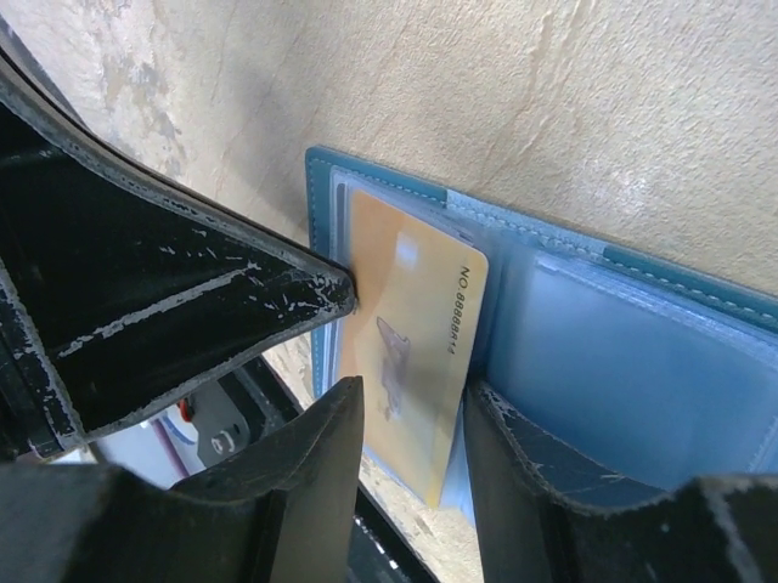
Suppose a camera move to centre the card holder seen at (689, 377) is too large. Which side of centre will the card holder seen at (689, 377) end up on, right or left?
left

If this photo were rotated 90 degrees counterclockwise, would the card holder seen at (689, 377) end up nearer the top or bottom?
top

